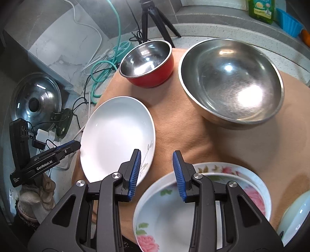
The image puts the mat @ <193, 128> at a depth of 17.4 centimetres.
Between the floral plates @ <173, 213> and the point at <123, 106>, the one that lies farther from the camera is the point at <123, 106>.
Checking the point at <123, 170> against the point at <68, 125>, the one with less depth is the point at <123, 170>.
